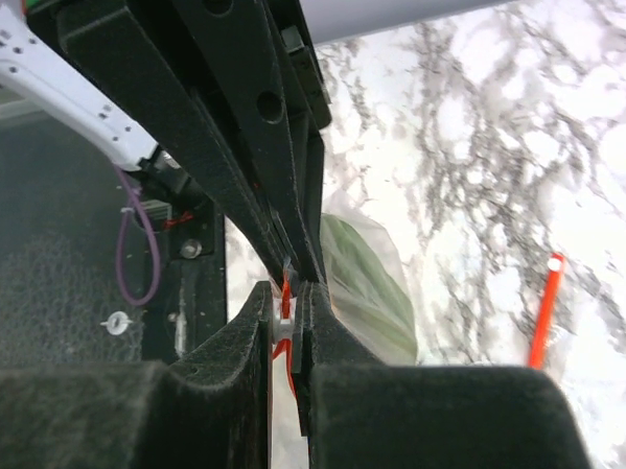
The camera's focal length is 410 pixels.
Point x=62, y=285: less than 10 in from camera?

Nope.

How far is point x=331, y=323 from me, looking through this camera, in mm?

About 101 mm.

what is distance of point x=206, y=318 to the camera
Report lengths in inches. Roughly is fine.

About 22 in.

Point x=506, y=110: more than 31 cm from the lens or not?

Yep.

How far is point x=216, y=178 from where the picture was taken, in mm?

About 134 mm.

